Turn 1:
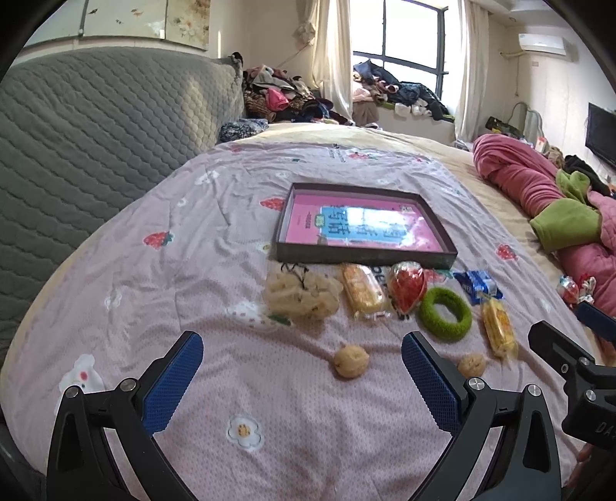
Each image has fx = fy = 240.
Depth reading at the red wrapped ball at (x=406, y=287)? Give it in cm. The red wrapped ball at (x=406, y=287) lies at roughly 26.5 centimetres from the camera.
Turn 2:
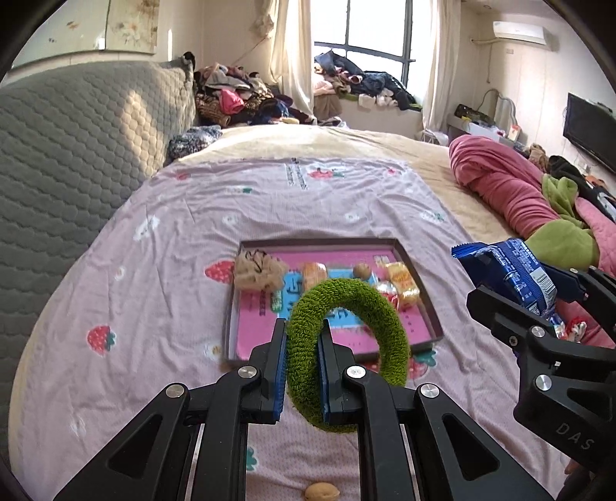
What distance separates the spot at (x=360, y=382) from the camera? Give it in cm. By my estimate, the spot at (x=360, y=382) is 7.3 centimetres from the camera.
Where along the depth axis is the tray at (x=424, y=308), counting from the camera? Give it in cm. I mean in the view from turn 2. The camera depth at the tray at (x=424, y=308) is 34.9 centimetres.
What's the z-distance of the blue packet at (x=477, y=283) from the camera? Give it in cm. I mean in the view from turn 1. The blue packet at (x=477, y=283) appears at a camera distance of 29.4 centimetres.
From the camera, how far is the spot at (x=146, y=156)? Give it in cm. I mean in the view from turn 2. The distance between the lens and the spot at (x=146, y=156) is 76.5 centimetres.
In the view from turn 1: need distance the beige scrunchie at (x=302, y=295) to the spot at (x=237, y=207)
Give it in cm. The estimated distance from the spot at (x=237, y=207) to the beige scrunchie at (x=302, y=295) is 33.0 centimetres.
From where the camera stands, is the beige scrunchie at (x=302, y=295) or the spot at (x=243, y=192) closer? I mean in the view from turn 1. Between the spot at (x=243, y=192) and the beige scrunchie at (x=302, y=295), the nearer to the camera turns out to be the beige scrunchie at (x=302, y=295).
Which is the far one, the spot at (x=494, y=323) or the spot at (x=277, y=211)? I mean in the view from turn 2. Comparing how far the spot at (x=494, y=323) and the spot at (x=277, y=211) are from the camera, the farther is the spot at (x=277, y=211).
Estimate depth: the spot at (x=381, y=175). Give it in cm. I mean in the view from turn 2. From where the picture was taken, the spot at (x=381, y=175) is about 74.7 centimetres away.
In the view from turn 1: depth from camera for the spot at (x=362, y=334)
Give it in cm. The distance from the camera to the spot at (x=362, y=334) is 25.9 centimetres.
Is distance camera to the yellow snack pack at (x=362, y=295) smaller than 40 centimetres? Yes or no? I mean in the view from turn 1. Yes
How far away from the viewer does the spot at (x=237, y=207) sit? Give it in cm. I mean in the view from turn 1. The spot at (x=237, y=207) appears at a camera distance of 48.4 centimetres.
